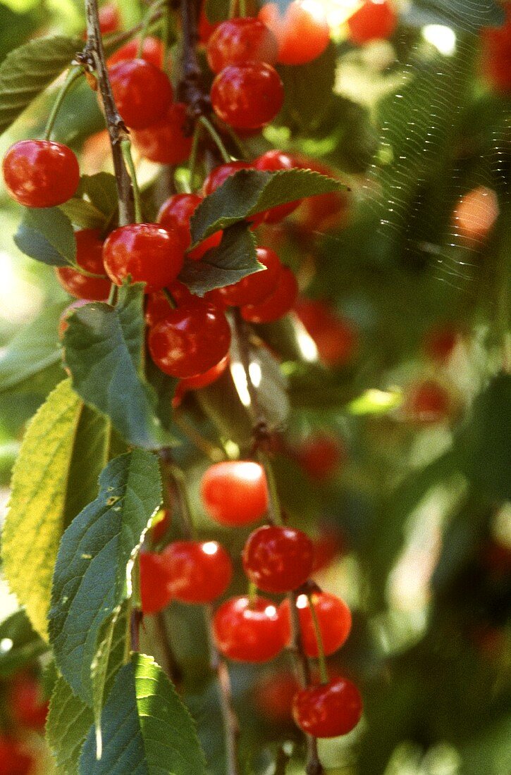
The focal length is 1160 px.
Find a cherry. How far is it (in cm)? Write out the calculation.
Position in the image: (190, 339)
Opposite edges: (155, 363), (225, 316)
Size in pixels = sqrt((225 - 155)**2 + (363 - 316)**2) = 84 px
Actual size ~ 2.0 cm
Distance from the camera = focal length * actual size / size in pixels = 1160 * 2.0 / 84 = 27.6 cm
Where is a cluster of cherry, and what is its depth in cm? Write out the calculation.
Position in the image: (259, 611)
Opposite edges: (201, 483), (352, 728)
Size in pixels = sqrt((352 - 201)**2 + (728 - 483)**2) = 288 px
Actual size ~ 8.3 cm
Distance from the camera = focal length * actual size / size in pixels = 1160 * 8.3 / 288 = 33.4 cm
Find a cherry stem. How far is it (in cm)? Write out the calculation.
Position in the image: (318, 641)
Opposite edges: (309, 594), (325, 683)
Size in pixels = sqrt((325 - 309)**2 + (683 - 594)**2) = 90 px
Actual size ~ 2.4 cm
Distance from the camera = focal length * actual size / size in pixels = 1160 * 2.4 / 90 = 30.9 cm
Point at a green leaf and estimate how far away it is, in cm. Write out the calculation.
Position in the image: (100, 563)
Opposite edges: (63, 675), (137, 449)
Size in pixels = sqrt((137 - 63)**2 + (675 - 449)**2) = 238 px
Actual size ~ 5.3 cm
Distance from the camera = focal length * actual size / size in pixels = 1160 * 5.3 / 238 = 25.8 cm
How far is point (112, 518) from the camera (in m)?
0.258
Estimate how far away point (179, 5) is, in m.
0.359
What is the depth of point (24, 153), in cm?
27.7
